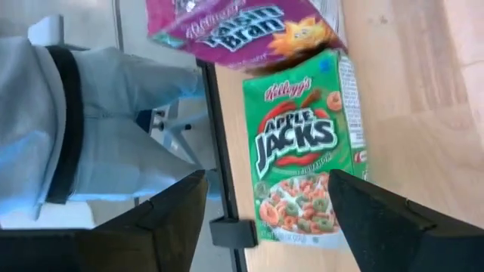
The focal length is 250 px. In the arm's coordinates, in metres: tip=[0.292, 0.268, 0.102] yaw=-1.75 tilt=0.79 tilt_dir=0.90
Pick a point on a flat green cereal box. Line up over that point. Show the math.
Flat green cereal box: pixel (307, 154)
Where the gripper would land: (315, 166)
Error right in the image ≈ -0.005 m
Error up in the image ≈ 0.007 m
Image right, in the arm's axes = (cos(yaw), sin(yaw)) = (cos(-1.75), sin(-1.75)) = (-0.178, -0.984)
Image up, in the arm's axes = (-sin(yaw), cos(yaw)) = (0.984, -0.178)
Move = error right × image right + error up × image up = -0.005 × (-0.178, -0.984) + 0.007 × (0.984, -0.178) = (0.008, 0.004) m
Goal = tip + move = (0.292, 0.268) + (0.008, 0.004) = (0.300, 0.272) m
Distance to move = √(0.008² + 0.004²) = 0.009 m
Lined up already (within 0.02 m)? 0.009 < 0.02, so yes
